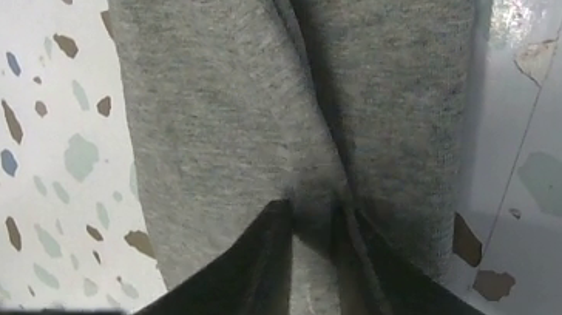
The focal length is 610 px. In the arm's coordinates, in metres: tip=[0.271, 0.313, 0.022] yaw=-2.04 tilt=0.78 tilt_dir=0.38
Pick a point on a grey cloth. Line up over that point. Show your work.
Grey cloth: pixel (199, 37)
Going straight down, the gripper lands at: (316, 209)
Error right in the image ≈ -0.029 m
Error up in the image ≈ 0.040 m
Image right, in the arm's axes = (cos(yaw), sin(yaw)) = (cos(-2.04), sin(-2.04)) = (-0.452, -0.892)
Image up, in the arm's axes = (-sin(yaw), cos(yaw)) = (0.892, -0.452)
Move = error right × image right + error up × image up = -0.029 × (-0.452, -0.892) + 0.040 × (0.892, -0.452) = (0.049, 0.008) m
New position = tip + move = (0.271, 0.313) + (0.049, 0.008) = (0.320, 0.321) m
Length of the move = √(0.049² + 0.008²) = 0.050 m
Lined up to begin with (within 0.02 m)? 0.050 ≥ 0.02, so no
